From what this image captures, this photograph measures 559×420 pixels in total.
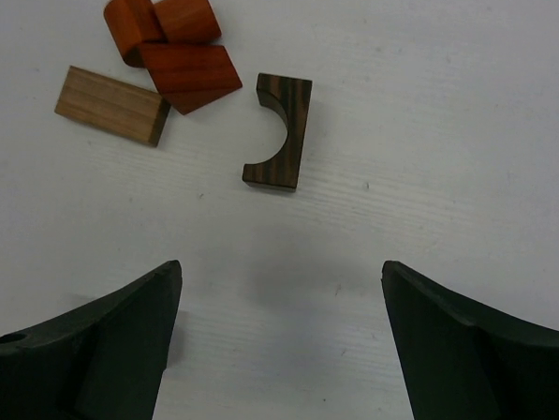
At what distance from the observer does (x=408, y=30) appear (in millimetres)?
225

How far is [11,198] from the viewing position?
0.224m

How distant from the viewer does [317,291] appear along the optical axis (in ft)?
0.730

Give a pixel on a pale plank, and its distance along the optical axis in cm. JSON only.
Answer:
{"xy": [113, 104], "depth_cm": 21.4}

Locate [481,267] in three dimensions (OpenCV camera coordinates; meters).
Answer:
(0.124, 0.035, 0.220)

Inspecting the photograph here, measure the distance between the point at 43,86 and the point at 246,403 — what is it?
22.8 cm

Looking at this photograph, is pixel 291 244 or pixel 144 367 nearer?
pixel 144 367

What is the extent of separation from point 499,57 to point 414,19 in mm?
58

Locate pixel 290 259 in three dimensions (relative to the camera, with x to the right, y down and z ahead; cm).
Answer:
(0.7, 3.0, 22.3)

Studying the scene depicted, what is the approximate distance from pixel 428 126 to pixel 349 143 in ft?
0.163

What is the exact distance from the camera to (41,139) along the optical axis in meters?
0.226

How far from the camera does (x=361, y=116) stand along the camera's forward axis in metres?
0.225

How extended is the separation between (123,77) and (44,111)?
52mm

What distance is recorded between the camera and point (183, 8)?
0.202 meters

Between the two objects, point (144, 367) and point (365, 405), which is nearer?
point (144, 367)

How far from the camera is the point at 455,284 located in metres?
0.220

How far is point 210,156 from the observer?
22.6cm

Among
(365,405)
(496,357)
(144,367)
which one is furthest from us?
(365,405)
